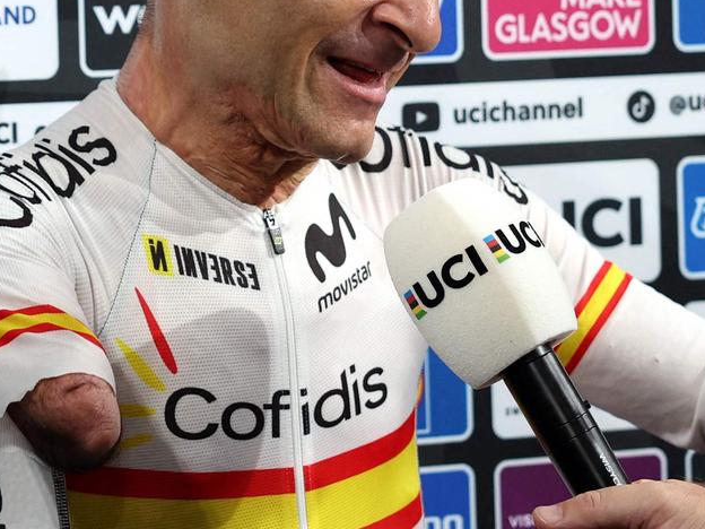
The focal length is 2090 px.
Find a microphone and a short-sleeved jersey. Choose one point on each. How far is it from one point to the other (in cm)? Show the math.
Microphone: pixel (497, 315), depth: about 97.8 cm
Short-sleeved jersey: pixel (252, 337), depth: about 111.1 cm
Offset in the image plane: about 11.8 cm
Depth offset = 111.1 - 97.8 = 13.3 cm
Distance = sqrt(offset in the image plane^2 + depth offset^2) = sqrt(11.8^2 + 13.3^2) = 17.8 cm
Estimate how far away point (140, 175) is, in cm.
112.4
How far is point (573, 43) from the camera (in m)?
1.46
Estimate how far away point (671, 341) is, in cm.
119.0
